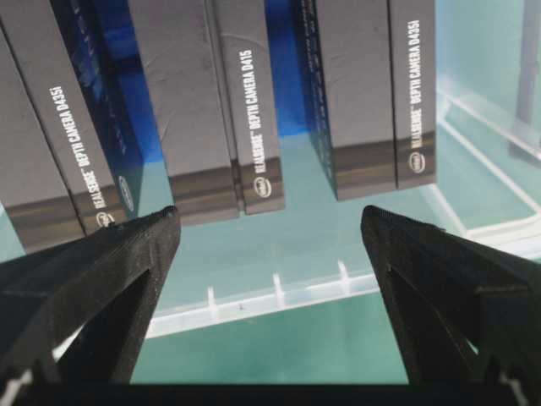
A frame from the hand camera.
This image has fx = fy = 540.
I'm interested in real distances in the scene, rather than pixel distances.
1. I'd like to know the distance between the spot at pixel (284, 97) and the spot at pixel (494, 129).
122 mm.
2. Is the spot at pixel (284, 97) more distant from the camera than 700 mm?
Nope.
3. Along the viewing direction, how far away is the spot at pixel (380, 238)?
146 mm.
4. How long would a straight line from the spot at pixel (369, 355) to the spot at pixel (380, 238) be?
385 mm.
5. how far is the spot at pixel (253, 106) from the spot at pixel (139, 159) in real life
114 mm.
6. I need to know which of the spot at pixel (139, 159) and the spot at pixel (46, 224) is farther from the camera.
The spot at pixel (139, 159).
